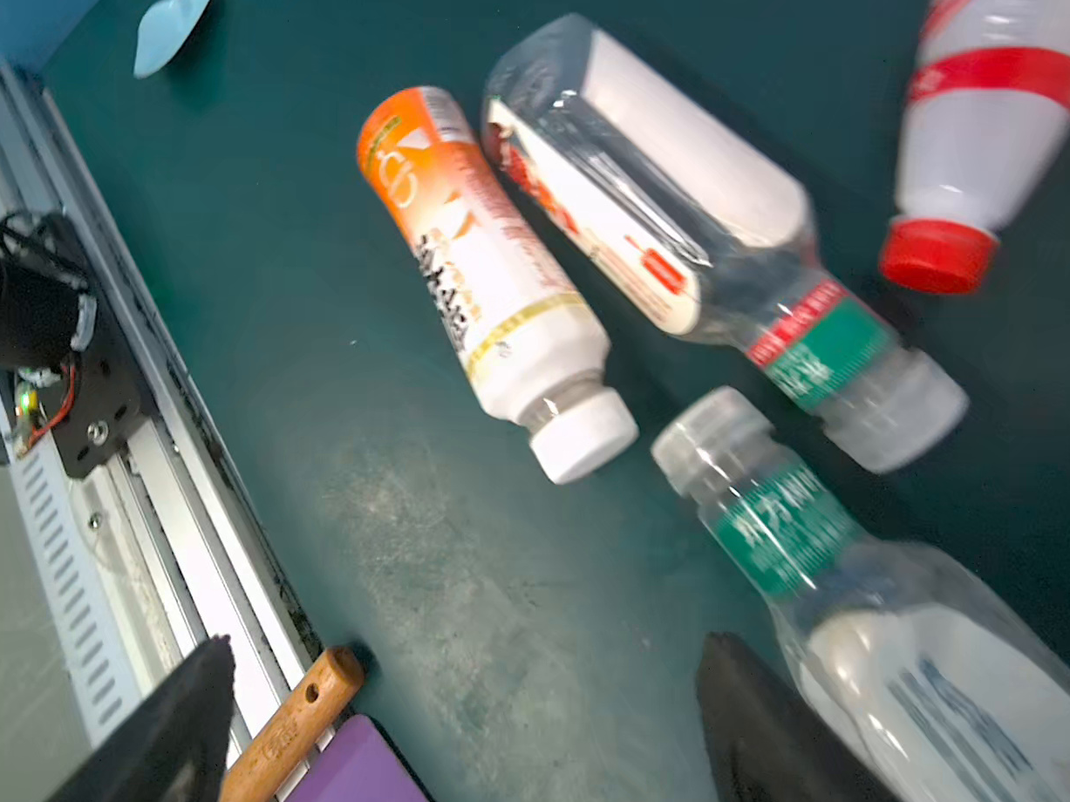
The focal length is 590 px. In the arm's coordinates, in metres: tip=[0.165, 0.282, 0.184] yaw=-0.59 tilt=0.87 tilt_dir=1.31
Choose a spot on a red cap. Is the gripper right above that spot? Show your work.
Red cap: at (936, 254)
Spot straight below the gripper: (595, 598)
Error right in the image: about 0.134 m
Error up in the image: about 0.110 m
Image right, in the arm's axes = (cos(yaw), sin(yaw)) = (cos(-0.59), sin(-0.59)) = (0.831, -0.556)
Image up, in the arm's axes = (-sin(yaw), cos(yaw)) = (0.556, 0.831)
Move = error right * image right + error up * image up = 0.134 * (0.831, -0.556) + 0.110 * (0.556, 0.831) = (0.173, 0.017) m
Target = tip + move = (0.165, 0.282) + (0.173, 0.017) = (0.338, 0.299) m
Distance to move = sqrt(0.173^2 + 0.017^2) = 0.174 m
Lined up (within 0.02 m)? 0.174 >= 0.02, so no
